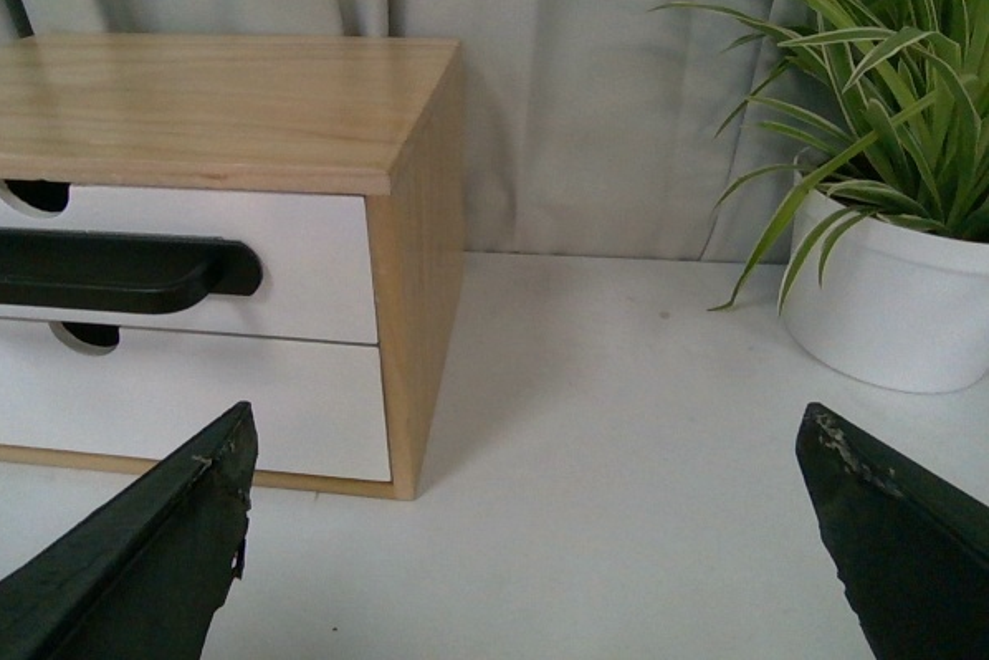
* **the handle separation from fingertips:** 10 inches
